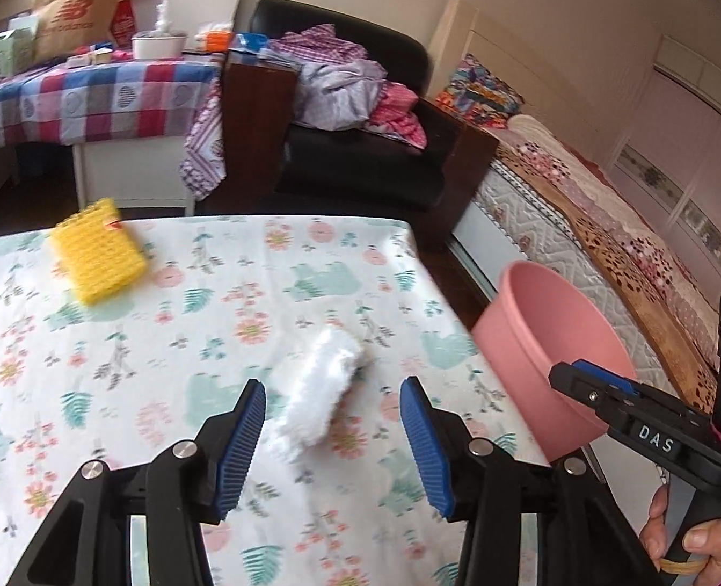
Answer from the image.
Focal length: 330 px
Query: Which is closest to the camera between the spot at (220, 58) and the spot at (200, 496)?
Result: spot at (200, 496)
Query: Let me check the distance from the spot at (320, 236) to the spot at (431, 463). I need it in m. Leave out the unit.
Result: 0.245
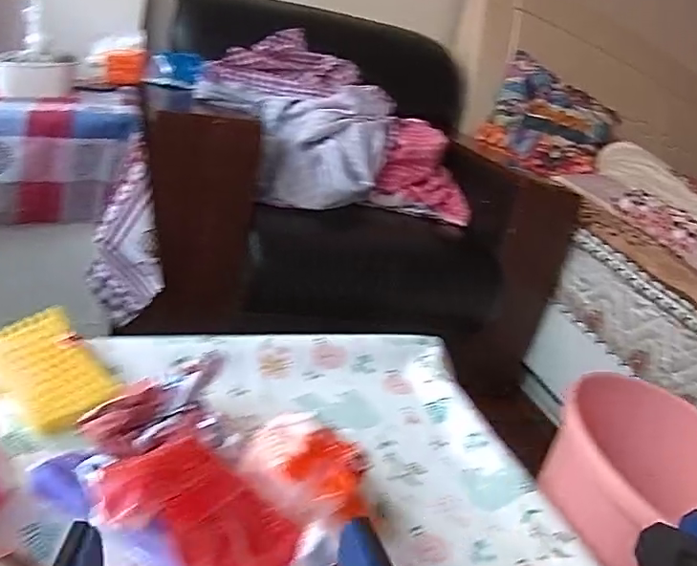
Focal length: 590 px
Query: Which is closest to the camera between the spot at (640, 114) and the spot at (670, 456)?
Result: spot at (670, 456)
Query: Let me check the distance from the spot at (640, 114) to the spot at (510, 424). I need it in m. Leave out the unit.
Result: 1.369
